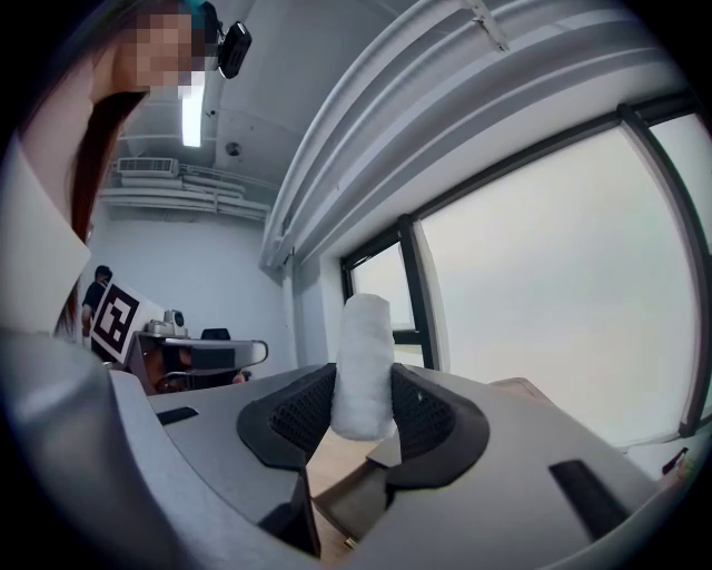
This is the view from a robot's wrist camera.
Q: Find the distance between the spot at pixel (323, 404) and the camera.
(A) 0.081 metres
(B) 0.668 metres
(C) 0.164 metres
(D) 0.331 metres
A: A
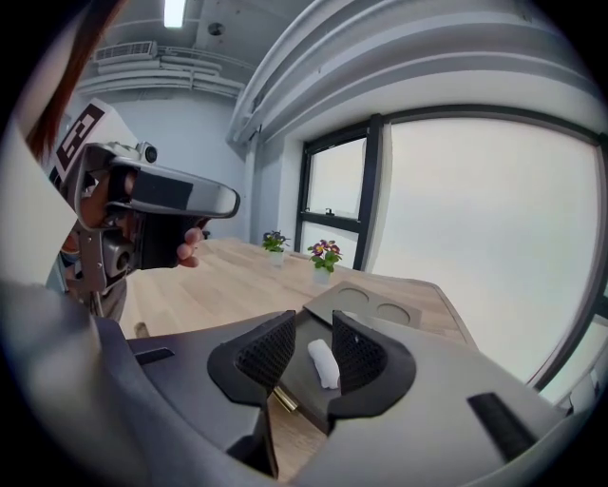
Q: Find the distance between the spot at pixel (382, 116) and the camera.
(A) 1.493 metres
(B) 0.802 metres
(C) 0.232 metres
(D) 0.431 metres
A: B
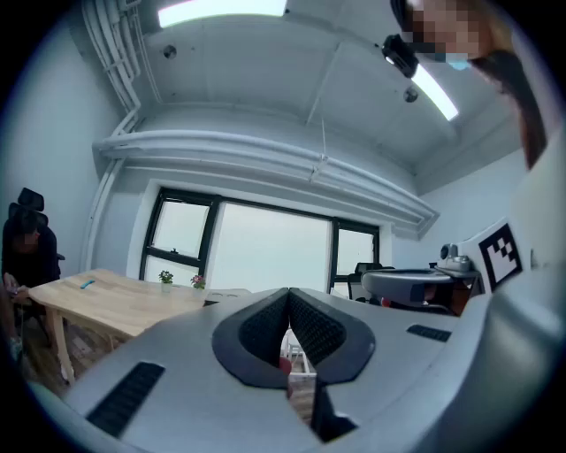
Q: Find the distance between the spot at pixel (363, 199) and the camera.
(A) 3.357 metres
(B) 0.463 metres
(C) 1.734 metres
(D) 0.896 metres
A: C
